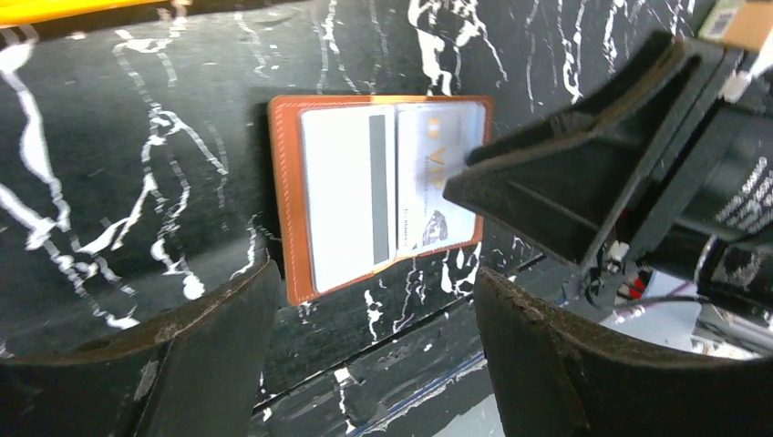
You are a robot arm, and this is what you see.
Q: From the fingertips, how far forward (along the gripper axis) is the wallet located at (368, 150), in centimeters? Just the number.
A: 8.5
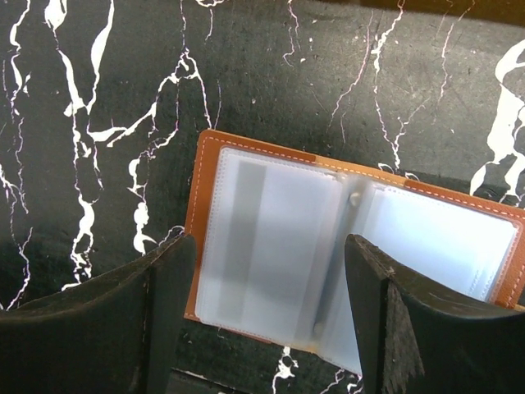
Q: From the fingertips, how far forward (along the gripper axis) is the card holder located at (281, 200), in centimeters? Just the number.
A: 2.6
